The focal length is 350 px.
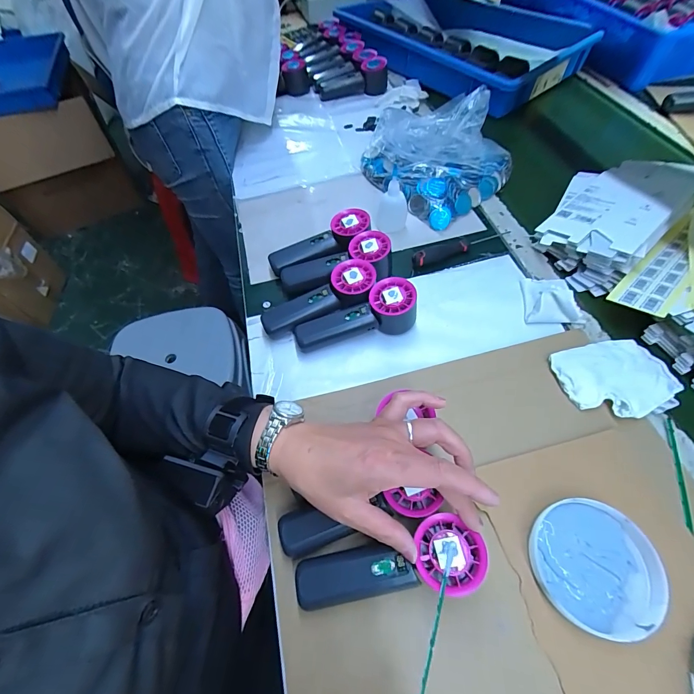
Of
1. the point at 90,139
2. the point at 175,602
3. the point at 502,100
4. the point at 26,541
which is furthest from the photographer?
the point at 90,139

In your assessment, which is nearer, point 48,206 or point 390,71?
point 390,71

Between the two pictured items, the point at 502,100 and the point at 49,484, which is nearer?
the point at 49,484

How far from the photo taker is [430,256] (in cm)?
51.6

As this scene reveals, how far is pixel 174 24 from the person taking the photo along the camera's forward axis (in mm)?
519

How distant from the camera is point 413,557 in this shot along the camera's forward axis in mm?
276

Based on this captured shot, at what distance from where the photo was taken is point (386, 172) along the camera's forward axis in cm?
60.8

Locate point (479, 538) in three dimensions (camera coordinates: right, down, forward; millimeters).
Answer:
(107, 155, 282)

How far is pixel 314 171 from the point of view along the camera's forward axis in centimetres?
66.6

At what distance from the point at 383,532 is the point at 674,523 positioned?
0.283m

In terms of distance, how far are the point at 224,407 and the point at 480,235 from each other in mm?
457

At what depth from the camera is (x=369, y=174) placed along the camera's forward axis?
24.81 inches

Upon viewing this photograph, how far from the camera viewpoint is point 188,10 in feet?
1.677

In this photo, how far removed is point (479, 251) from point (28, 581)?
561 mm

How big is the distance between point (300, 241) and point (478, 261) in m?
0.265

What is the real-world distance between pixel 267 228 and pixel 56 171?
4.742ft

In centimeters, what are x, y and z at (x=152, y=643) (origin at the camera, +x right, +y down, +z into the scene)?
(-10.8, 16.4, 19.4)

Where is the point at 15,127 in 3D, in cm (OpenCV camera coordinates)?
(-127.4, -84.5, 134.7)

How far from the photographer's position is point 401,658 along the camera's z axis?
0.293 m

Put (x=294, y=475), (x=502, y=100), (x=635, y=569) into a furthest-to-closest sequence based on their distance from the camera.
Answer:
(x=502, y=100) → (x=635, y=569) → (x=294, y=475)

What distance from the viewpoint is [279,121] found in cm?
78.4

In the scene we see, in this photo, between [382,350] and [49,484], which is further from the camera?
[382,350]

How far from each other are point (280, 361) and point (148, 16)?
547 mm
